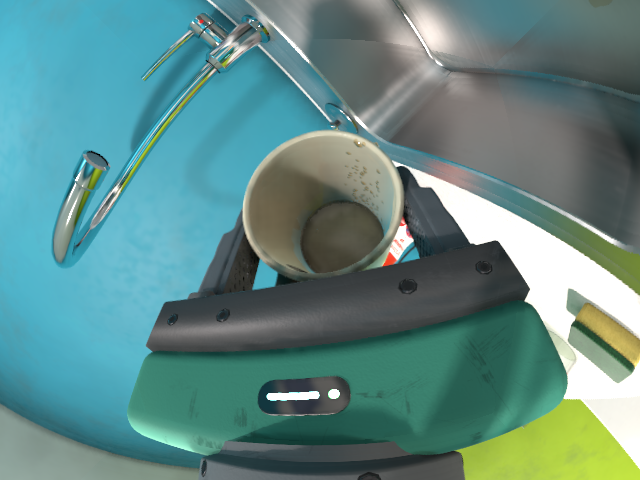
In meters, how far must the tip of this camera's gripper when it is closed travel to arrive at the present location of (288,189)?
0.028

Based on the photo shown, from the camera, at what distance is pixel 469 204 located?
270 millimetres

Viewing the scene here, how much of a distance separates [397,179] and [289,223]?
0.093m

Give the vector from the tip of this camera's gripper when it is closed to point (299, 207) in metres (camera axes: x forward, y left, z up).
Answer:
(0.039, 0.019, -0.001)

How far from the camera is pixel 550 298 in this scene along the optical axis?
23.1 cm

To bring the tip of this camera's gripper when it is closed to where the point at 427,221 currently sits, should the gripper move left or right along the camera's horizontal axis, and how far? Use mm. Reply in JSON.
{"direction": "right", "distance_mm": 39}

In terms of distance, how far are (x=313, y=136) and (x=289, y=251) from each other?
0.079m

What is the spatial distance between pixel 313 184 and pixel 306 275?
0.085 metres

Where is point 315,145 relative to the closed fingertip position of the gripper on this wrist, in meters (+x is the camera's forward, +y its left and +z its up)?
(-0.014, 0.006, 0.027)

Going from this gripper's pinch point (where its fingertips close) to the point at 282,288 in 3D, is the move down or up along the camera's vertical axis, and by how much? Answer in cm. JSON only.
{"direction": "down", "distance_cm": 3.9}

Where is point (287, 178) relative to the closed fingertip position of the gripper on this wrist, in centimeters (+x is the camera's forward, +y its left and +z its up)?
(0.3, 2.3, 1.3)

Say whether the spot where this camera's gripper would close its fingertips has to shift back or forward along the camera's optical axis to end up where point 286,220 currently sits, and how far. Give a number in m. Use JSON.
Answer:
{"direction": "forward", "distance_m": 0.027}

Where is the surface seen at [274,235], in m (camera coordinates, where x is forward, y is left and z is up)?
(0.155, 0.028, 0.003)

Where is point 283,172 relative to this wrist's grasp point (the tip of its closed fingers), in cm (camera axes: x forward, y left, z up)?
(-0.4, 2.5, 1.5)

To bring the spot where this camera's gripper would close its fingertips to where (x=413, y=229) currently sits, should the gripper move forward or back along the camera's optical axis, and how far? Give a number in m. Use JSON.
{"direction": "back", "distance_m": 0.043}

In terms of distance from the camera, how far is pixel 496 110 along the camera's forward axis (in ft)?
0.693

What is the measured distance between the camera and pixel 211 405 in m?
0.045

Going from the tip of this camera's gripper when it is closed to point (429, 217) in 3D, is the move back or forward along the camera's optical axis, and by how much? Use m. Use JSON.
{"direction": "back", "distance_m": 0.056}

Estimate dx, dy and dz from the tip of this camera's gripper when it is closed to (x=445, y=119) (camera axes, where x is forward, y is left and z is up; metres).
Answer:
(0.113, -0.150, 0.122)

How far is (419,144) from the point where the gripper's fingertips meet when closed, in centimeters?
19.3
